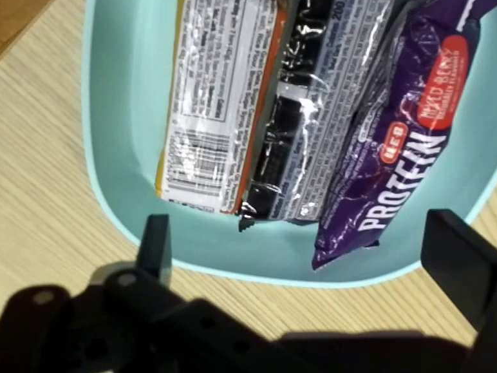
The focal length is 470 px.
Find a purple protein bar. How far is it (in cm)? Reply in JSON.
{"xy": [400, 144], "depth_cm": 20.0}
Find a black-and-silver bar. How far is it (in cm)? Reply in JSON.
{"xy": [333, 99], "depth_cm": 20.3}
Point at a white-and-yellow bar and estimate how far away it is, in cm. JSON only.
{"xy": [210, 87], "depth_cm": 19.9}
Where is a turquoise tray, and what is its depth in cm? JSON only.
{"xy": [87, 112], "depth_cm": 20.3}
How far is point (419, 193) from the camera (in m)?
0.248
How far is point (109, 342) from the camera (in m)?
0.115
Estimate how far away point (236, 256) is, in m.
0.264
